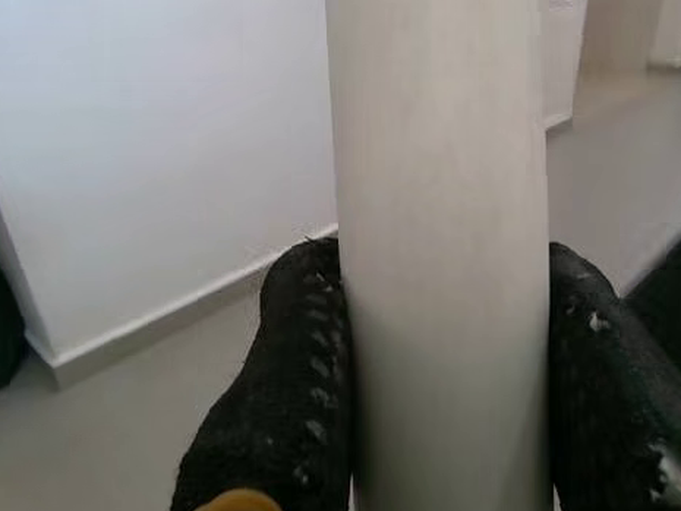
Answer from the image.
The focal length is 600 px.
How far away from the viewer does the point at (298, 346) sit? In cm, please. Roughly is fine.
7 cm.
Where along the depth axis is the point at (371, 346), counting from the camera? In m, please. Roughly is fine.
0.08 m.
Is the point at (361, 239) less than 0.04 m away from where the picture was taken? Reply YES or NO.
NO.
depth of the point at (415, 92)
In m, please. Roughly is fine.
0.07 m.
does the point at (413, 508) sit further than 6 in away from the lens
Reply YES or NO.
NO.
